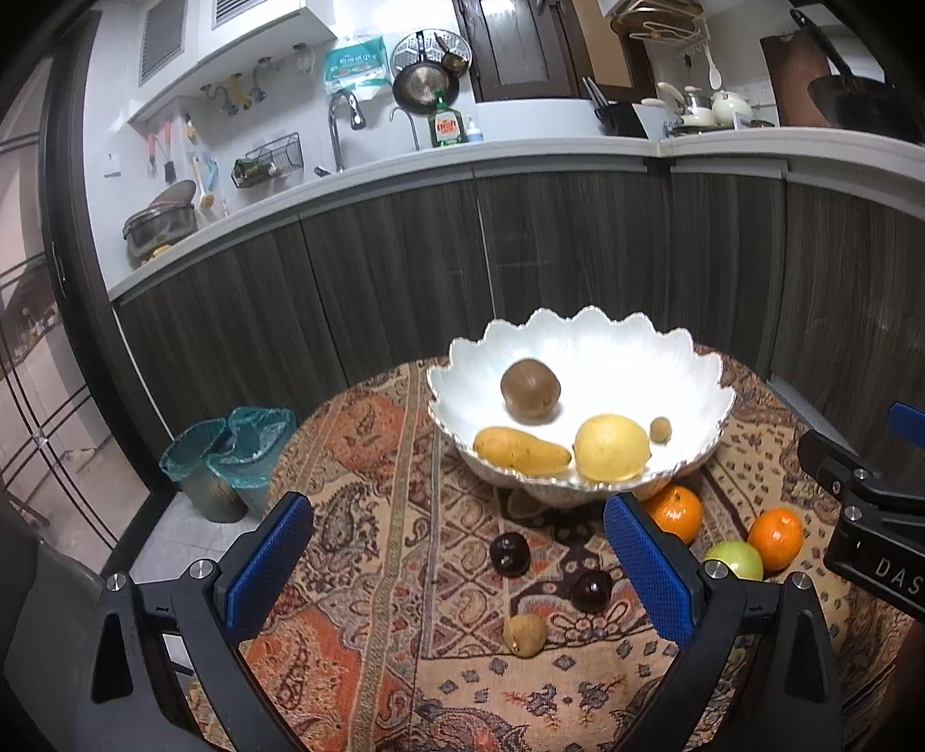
Compared with the spot now at the image centre, does the white scalloped ceramic bowl at pixel column 628, row 369 slip out of the picture later or earlier when the camera turns left? earlier
Someone sees this photo directly on a screen. Which half, left or right, should they look at to find the part of the white scalloped ceramic bowl at pixel column 628, row 369? right
